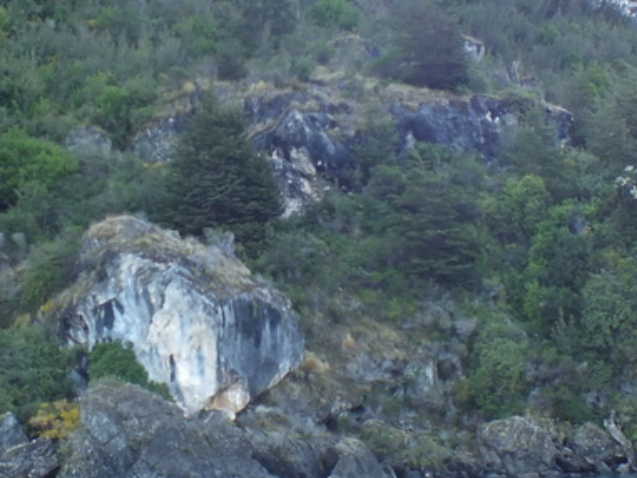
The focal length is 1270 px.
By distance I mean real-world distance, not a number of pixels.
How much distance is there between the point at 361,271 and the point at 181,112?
11368mm

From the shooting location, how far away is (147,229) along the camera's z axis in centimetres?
4127

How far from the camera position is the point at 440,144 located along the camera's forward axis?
56254 millimetres

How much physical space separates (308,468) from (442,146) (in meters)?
22.0

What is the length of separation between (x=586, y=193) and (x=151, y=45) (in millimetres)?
22173

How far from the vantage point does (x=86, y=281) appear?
39.6m

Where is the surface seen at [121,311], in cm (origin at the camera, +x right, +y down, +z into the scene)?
(-604, 222, 3869)

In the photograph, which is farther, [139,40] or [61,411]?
[139,40]

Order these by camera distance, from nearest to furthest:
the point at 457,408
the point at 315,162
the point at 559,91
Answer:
the point at 457,408 < the point at 315,162 < the point at 559,91

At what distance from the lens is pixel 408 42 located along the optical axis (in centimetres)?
6078

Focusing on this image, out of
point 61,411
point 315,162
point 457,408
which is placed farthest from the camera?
point 315,162

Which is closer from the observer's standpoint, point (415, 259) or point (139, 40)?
point (415, 259)

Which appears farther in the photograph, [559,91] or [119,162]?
[559,91]

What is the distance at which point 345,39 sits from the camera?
219 ft

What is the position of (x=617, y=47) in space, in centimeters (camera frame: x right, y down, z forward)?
(1764, -1136, 7597)

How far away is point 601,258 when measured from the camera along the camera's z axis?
46861 millimetres

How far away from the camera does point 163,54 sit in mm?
58949

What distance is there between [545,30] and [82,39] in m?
29.9

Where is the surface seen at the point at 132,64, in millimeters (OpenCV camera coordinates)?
(-8627, -8116, 58230)

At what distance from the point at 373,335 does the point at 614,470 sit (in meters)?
8.91

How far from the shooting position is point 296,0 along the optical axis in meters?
72.6

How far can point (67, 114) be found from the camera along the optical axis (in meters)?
53.1

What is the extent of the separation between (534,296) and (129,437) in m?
17.2
